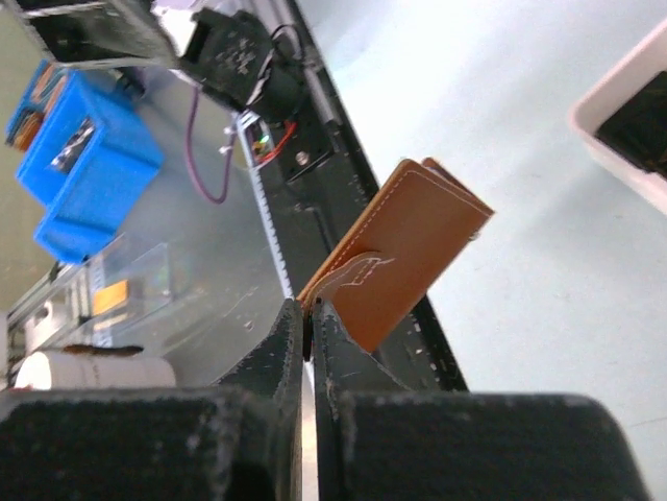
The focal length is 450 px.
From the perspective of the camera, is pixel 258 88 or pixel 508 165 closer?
pixel 508 165

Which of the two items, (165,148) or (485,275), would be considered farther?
(165,148)

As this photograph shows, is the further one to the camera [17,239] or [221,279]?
[17,239]

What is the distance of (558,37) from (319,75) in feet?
0.848

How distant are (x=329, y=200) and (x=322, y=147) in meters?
0.062

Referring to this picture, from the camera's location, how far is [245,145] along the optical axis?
1.906 feet

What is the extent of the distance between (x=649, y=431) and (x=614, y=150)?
19.3 centimetres

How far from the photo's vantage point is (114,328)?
663 millimetres

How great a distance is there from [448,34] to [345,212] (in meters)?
0.202

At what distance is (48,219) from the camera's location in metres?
0.625

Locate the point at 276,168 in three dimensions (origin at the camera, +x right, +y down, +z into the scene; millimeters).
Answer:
(-69, -98, 538)

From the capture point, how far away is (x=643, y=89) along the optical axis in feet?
1.067

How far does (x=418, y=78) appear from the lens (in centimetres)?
45.8

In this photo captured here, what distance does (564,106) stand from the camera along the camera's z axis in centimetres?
37.5

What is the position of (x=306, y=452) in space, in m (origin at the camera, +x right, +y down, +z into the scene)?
(-0.003, 0.024, 0.052)

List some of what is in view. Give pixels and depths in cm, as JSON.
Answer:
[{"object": "blue bin", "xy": [80, 167], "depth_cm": 59.6}, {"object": "card holder", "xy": [409, 242], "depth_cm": 19.6}]

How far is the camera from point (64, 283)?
0.770 meters

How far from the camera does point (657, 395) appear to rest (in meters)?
0.308
